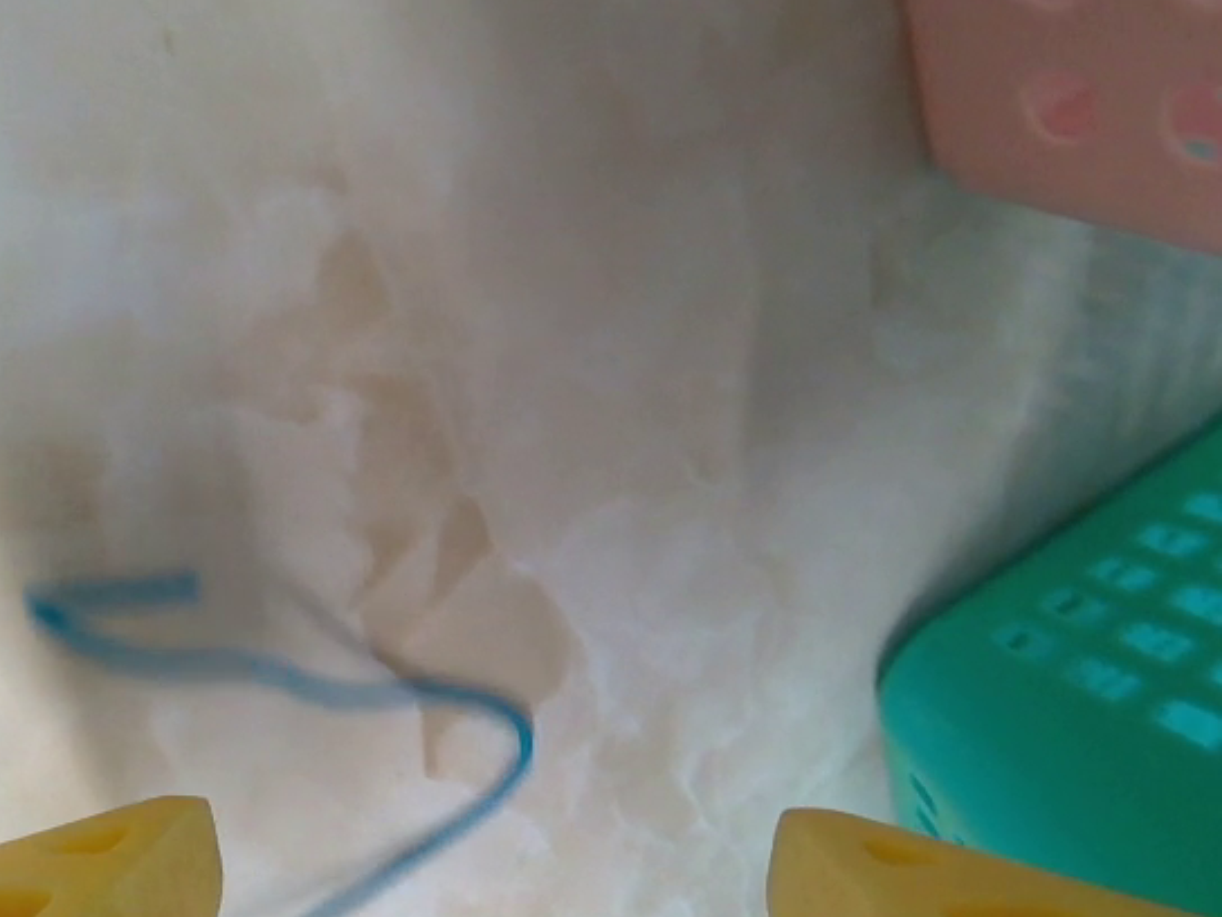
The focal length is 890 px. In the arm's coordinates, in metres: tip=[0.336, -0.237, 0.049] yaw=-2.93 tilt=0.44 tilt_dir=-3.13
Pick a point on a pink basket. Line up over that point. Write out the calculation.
Pink basket: pixel (1088, 91)
Spot straight below the gripper: (390, 659)
Error right in the picture ~ 0.068 m
Error up in the picture ~ 0.069 m
Picture right, in the arm's axes = (cos(yaw), sin(yaw)) = (cos(-2.93), sin(-2.93)) = (-0.978, -0.210)
Picture up, in the arm's axes = (-sin(yaw), cos(yaw)) = (0.210, -0.978)
Move = error right * picture right + error up * picture up = 0.068 * (-0.978, -0.210) + 0.069 * (0.210, -0.978) = (-0.052, -0.082) m
New position = tip + move = (0.336, -0.237) + (-0.052, -0.082) = (0.284, -0.319) m
Distance to move = sqrt((-0.052)**2 + (-0.082)**2) = 0.097 m
Already lined up (within 0.02 m)? 0.097 >= 0.02, so no
